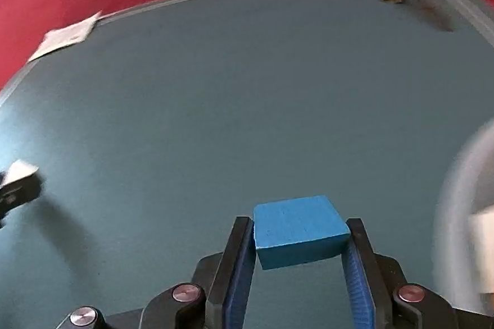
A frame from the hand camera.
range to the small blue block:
10.5 centimeters
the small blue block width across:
2.9 centimeters
